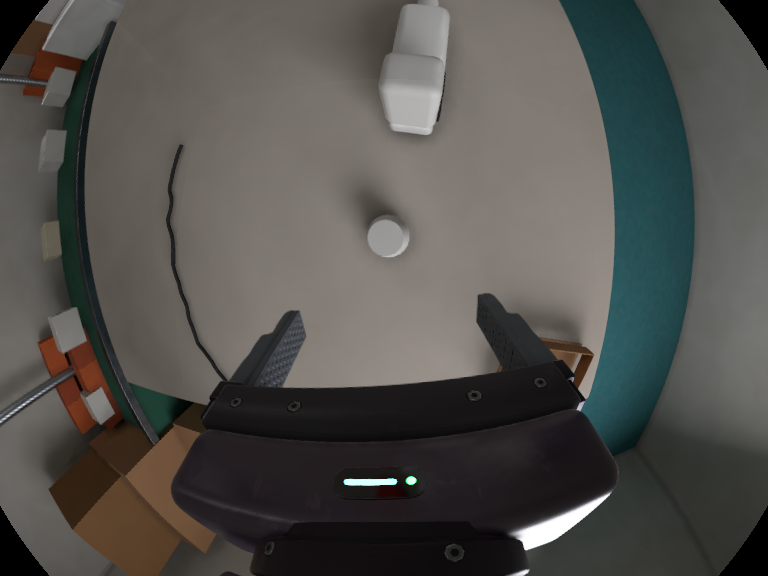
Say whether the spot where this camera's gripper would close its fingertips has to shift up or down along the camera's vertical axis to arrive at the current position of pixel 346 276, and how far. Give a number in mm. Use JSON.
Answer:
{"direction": "up", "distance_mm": 37}

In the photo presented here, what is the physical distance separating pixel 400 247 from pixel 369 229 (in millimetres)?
65

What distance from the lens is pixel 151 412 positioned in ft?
3.287

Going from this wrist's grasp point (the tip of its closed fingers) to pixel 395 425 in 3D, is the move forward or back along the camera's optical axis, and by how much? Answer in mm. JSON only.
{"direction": "back", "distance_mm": 103}

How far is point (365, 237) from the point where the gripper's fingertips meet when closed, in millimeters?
290

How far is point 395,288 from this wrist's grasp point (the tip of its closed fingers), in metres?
0.287

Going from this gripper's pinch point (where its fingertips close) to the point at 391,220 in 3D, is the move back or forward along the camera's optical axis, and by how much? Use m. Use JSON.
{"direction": "forward", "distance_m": 0.221}

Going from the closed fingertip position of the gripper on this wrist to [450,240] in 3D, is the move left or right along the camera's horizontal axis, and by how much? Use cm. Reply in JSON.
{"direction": "right", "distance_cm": 10.5}

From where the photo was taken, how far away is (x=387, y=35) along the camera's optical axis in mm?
329

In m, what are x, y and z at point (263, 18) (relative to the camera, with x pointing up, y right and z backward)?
(0.593, -0.265, -0.323)

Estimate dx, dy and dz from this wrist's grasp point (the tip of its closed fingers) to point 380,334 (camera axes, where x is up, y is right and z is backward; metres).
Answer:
(-0.066, -0.009, -0.311)

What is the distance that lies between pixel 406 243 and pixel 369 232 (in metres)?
0.066

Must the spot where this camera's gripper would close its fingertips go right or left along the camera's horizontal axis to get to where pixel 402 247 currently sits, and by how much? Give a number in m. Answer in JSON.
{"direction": "right", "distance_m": 0.025}

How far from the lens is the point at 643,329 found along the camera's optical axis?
110.8cm

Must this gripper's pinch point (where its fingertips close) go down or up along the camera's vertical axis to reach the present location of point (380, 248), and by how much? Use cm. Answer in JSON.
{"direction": "up", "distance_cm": 7.4}

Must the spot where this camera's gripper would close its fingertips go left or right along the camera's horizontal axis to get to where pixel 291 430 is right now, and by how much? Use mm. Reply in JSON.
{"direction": "left", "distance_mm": 27}

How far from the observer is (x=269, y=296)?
48.0cm

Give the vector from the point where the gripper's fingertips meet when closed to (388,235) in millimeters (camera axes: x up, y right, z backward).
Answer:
(92, 3, -210)

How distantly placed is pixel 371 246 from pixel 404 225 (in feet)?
0.214

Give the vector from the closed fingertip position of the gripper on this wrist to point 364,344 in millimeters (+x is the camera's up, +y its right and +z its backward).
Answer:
(-86, -39, -320)
